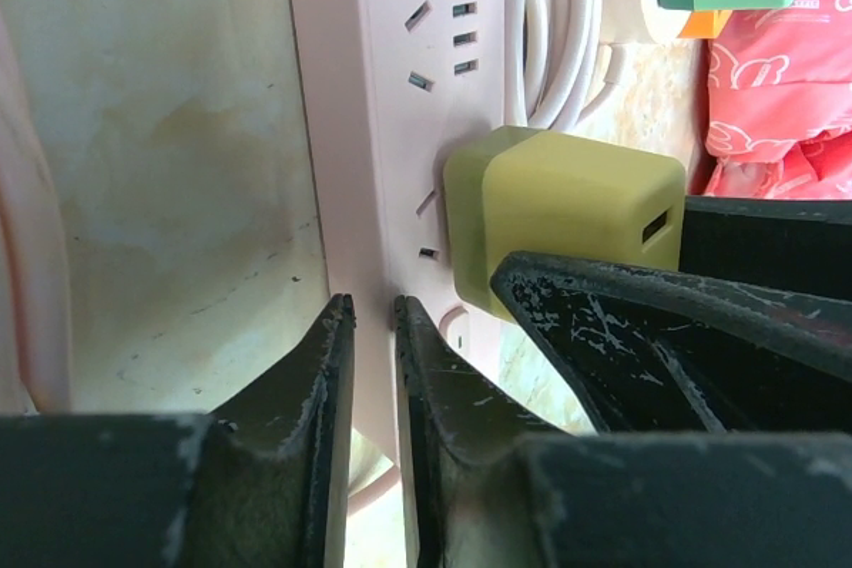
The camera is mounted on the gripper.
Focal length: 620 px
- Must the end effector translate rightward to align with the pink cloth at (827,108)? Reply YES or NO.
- YES
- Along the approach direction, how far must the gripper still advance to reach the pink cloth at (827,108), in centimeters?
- Still 23.8 centimeters.
